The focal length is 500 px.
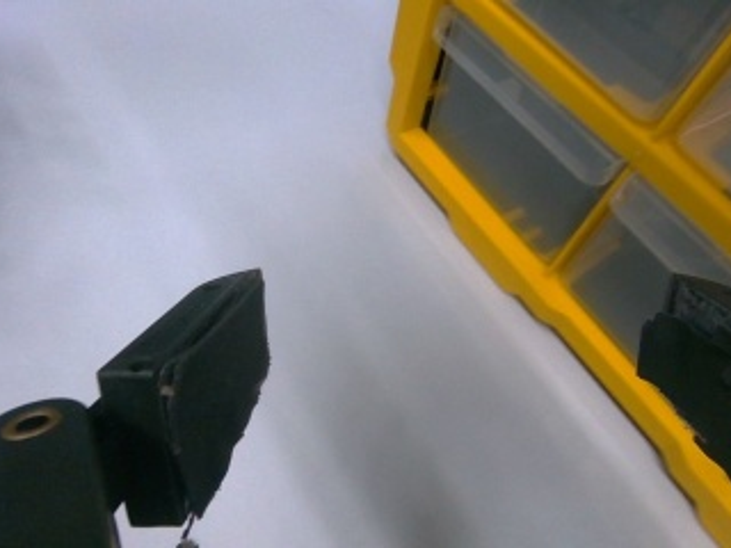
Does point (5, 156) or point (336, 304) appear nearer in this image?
point (336, 304)

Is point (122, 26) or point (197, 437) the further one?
point (122, 26)

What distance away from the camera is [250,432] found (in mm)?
222

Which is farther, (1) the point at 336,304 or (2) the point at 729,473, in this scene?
(1) the point at 336,304

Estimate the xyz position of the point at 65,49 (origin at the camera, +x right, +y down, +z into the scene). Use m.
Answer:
(-0.191, -0.144, 0.335)

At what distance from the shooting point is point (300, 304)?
257 mm

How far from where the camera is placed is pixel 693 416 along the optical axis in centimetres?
7.8

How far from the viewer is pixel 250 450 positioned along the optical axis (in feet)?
0.715

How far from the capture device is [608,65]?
17.9cm

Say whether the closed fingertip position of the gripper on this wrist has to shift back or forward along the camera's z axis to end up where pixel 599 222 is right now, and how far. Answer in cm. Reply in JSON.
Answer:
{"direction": "forward", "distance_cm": 9.9}

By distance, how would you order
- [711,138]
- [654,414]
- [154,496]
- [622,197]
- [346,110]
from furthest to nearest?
1. [346,110]
2. [654,414]
3. [622,197]
4. [711,138]
5. [154,496]

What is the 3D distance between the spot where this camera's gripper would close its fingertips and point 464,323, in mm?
157

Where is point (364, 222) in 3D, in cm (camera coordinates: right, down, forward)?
(0.0, -3.0, 29.0)

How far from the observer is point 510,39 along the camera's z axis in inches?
8.16

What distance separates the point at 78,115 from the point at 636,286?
31.9 cm

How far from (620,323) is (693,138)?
0.096 meters

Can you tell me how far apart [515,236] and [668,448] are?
0.128m

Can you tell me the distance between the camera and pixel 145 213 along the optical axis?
0.275 metres

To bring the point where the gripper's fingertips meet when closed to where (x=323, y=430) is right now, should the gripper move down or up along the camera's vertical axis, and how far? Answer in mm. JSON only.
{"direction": "down", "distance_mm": 64}

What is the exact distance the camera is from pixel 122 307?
0.246 m

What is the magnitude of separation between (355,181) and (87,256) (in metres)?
0.148

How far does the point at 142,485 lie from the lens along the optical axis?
0.223 feet

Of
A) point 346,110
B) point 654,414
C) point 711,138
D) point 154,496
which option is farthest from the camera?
point 346,110

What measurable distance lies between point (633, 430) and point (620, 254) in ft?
0.320

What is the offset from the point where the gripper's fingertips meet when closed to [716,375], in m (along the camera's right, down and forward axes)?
(0.036, 0.010, -0.038)

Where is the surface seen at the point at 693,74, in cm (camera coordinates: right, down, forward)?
(10.9, -6.7, 15.5)

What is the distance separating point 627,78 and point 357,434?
184mm
